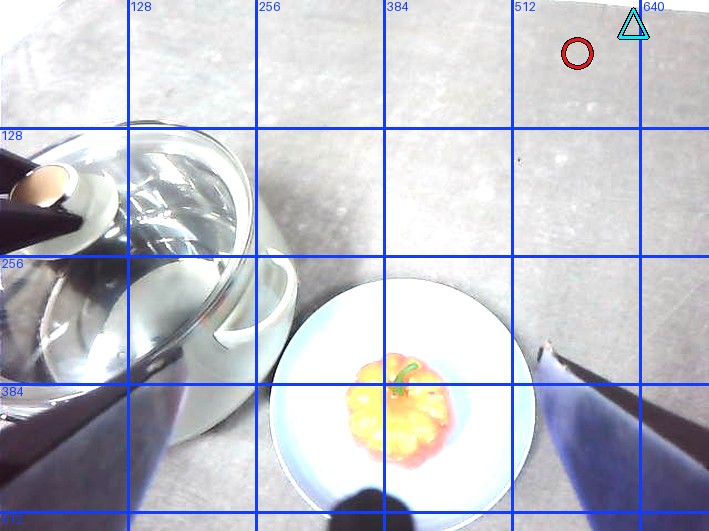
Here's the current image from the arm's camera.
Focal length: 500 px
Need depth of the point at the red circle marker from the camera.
58.7 cm.
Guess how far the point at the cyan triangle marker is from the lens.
60.1 cm.
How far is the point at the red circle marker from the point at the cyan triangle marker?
8.6 cm.
